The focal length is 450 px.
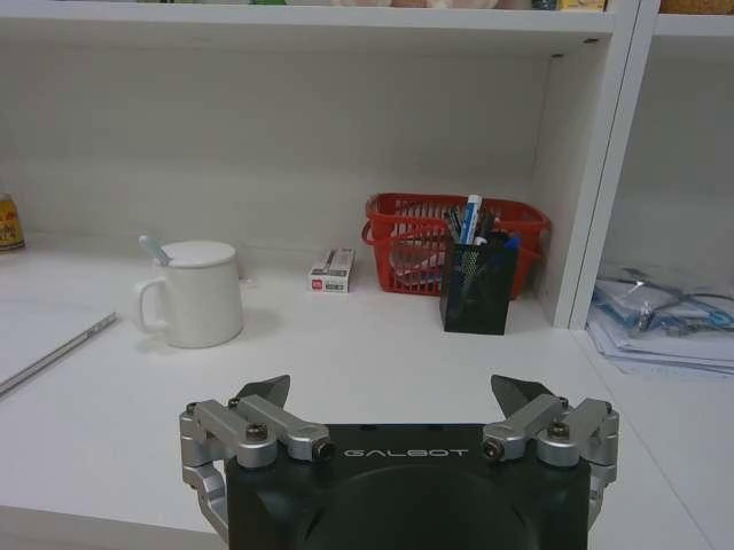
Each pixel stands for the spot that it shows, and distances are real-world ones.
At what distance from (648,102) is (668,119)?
0.041 m

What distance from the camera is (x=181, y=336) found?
1.555 ft

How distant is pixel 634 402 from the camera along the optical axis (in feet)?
1.381

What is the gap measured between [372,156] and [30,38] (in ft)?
1.758

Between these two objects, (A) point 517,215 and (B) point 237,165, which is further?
(B) point 237,165

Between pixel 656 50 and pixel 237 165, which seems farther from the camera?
pixel 237 165

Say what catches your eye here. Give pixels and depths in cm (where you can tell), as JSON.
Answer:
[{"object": "pen holder", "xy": [478, 280], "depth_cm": 51.9}, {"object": "red basket", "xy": [411, 212]}, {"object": "table", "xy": [379, 368], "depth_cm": 46.1}, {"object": "mug", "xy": [195, 295], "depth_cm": 46.2}]

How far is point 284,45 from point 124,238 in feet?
1.557

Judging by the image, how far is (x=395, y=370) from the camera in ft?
1.500

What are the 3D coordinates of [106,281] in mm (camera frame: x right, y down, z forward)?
(-382, -1, 649)

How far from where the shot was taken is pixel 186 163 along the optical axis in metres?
0.788

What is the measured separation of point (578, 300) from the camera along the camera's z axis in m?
0.549

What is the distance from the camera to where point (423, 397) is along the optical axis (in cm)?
41.7

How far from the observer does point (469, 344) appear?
0.515 metres

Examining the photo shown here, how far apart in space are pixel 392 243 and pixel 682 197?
490mm

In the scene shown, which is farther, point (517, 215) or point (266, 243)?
point (266, 243)

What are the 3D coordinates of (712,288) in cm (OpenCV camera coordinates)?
(50.1, 0.9, 65.5)

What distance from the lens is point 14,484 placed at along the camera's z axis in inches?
12.00
